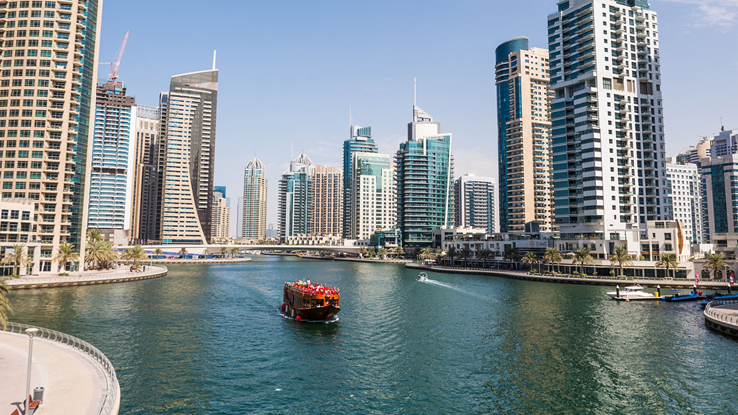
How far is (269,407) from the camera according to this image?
37796 millimetres

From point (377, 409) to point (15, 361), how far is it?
32147 mm

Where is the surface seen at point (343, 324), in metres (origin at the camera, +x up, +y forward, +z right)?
(-19.67, 74.44, -4.24)

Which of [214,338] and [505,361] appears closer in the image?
[505,361]

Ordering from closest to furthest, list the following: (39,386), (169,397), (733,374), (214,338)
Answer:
1. (39,386)
2. (169,397)
3. (733,374)
4. (214,338)

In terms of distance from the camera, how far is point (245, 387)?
42.5 m

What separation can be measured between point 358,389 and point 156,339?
1300 inches

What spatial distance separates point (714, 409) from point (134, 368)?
54.2m

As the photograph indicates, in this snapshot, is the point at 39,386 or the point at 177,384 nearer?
the point at 39,386

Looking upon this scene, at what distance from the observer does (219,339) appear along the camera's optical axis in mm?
61869

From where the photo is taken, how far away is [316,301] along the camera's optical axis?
7367 centimetres

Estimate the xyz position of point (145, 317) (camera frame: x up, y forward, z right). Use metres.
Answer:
(-18.86, 75.60, -38.10)

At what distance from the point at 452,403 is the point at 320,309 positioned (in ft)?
124

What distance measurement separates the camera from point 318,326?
2861 inches

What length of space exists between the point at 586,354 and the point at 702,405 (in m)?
16.5

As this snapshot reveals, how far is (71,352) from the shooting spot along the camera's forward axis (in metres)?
42.9

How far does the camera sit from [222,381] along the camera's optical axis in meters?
44.2

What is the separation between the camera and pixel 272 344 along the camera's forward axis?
5969cm

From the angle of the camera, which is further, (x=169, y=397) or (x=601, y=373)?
(x=601, y=373)

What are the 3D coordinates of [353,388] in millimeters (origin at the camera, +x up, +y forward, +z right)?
(-17449, 42948, -1486)

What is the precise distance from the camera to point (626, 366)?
4977cm

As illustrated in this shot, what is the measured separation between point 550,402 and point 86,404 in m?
36.4

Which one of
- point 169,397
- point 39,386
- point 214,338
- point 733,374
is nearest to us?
point 39,386
